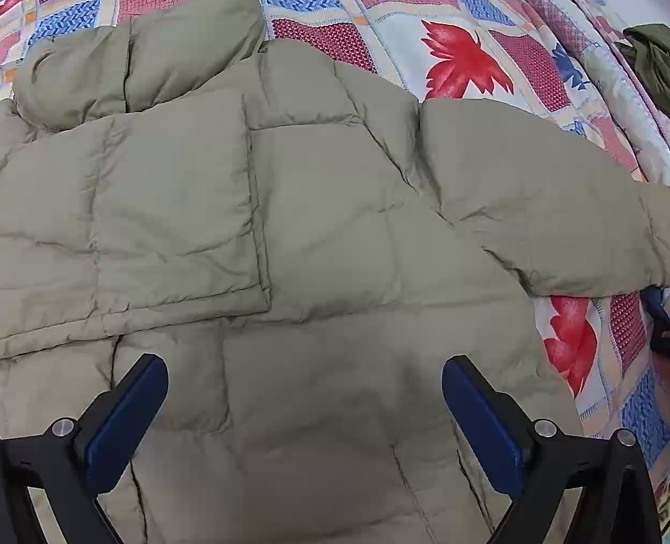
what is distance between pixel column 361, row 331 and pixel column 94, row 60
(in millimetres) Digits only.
272

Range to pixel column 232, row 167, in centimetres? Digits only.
17.6

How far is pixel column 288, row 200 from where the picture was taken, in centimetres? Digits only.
18.8

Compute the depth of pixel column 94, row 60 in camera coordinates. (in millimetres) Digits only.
164

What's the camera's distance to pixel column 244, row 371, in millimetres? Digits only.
155

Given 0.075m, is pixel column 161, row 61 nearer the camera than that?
No.

